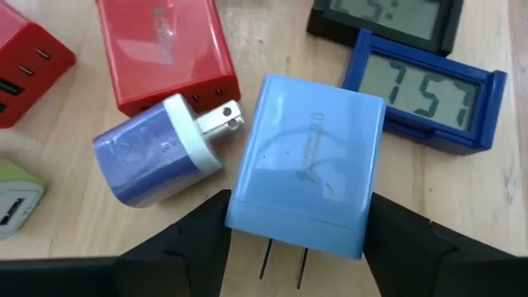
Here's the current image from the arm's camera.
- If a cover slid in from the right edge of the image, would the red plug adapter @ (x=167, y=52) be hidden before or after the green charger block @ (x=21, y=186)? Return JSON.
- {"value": "before"}
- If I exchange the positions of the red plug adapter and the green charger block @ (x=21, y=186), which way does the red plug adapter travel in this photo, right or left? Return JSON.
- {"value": "left"}
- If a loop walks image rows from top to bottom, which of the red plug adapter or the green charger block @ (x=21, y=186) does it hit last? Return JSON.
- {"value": "the green charger block"}
